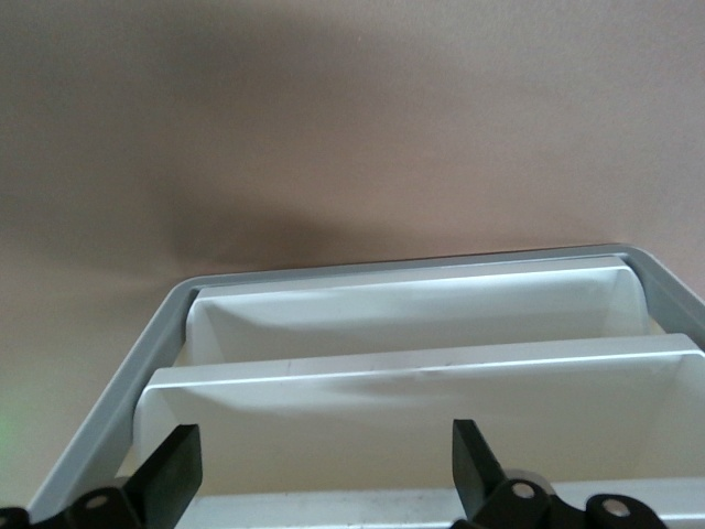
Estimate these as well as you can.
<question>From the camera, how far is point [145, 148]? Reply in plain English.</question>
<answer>In camera coordinates, point [145, 148] has a depth of 22.7 centimetres.</answer>
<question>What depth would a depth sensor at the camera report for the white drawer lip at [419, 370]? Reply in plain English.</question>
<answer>Looking through the camera, the white drawer lip at [419, 370] is about 19.3 centimetres away.</answer>
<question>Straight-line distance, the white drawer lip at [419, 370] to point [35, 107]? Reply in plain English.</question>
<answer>Measured in 3D, the distance from the white drawer lip at [419, 370] to point [35, 107] is 23.2 centimetres.</answer>
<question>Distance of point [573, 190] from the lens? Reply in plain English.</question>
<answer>Judging by eye, point [573, 190] is 23.7 centimetres from the camera.</answer>
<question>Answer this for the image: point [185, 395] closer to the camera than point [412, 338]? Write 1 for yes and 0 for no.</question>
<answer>1</answer>
